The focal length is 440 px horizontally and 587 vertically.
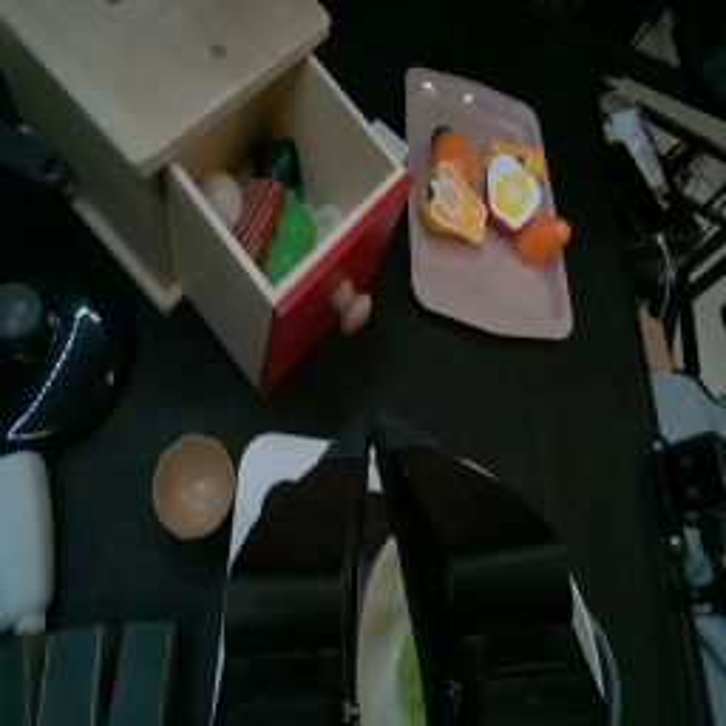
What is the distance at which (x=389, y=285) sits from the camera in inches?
14.10

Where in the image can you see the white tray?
(287, 472)

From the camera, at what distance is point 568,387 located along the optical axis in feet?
1.220

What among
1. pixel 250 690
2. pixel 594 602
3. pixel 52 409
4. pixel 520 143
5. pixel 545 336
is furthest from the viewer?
pixel 520 143

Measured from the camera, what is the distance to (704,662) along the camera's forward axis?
31.9 cm

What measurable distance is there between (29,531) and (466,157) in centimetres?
37.6

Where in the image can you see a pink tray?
(492,287)

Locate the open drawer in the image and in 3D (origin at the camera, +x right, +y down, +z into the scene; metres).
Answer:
(279, 222), at (-0.052, -0.073, 0.298)

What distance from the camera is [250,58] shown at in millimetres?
247

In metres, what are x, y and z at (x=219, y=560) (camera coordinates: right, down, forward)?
(-0.079, 0.084, 0.256)

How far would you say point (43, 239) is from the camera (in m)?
0.280

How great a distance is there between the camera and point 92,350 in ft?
0.869

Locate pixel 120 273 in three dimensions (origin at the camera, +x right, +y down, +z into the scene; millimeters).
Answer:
(-161, -48, 299)

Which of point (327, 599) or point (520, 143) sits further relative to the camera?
point (520, 143)

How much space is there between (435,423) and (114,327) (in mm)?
222

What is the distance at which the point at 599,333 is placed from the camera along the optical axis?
1.328ft

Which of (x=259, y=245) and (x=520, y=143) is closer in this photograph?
(x=259, y=245)

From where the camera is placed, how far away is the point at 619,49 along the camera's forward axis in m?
0.580

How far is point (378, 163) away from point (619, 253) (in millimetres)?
312

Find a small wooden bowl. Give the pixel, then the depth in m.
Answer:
[194, 483], 0.251 m
